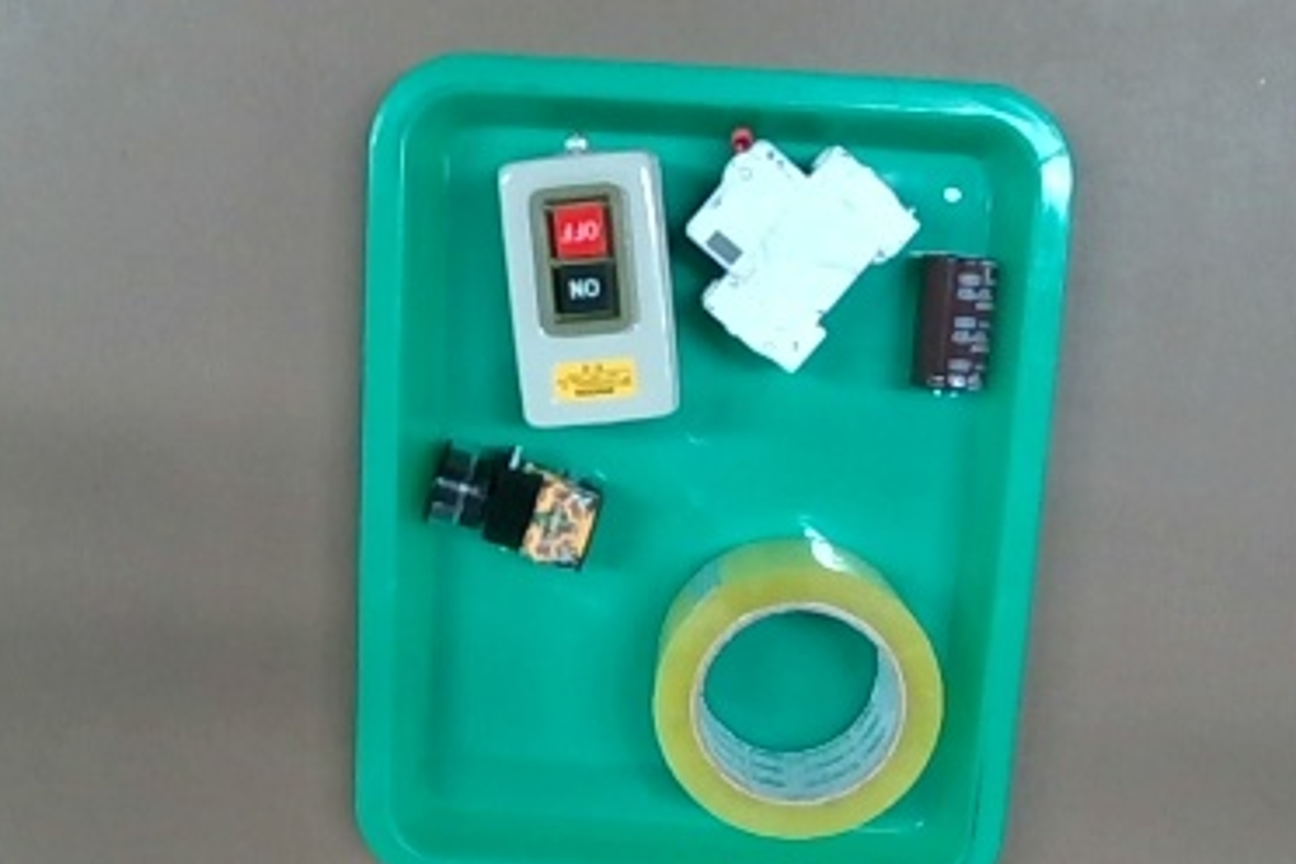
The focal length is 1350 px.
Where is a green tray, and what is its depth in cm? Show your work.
Pixel: (506, 750)
Edge pixels: (362, 466), (1040, 504)
Span in pixels = sqrt((1040 - 362)**2 + (504 - 466)**2) = 679 px
True span ~ 26.2 cm
Distance = focal length * true span / span in pixels = 1350 * 26.2 / 679 = 52.1 cm
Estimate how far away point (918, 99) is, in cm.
49.8
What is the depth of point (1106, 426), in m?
0.543
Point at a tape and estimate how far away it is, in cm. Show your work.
Pixel: (841, 785)
Edge pixels: (656, 688), (942, 688)
Span in pixels = 942 - 656 = 286 px
True span ~ 10.9 cm
Distance = focal length * true span / span in pixels = 1350 * 10.9 / 286 = 51.5 cm
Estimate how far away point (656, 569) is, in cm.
55.6
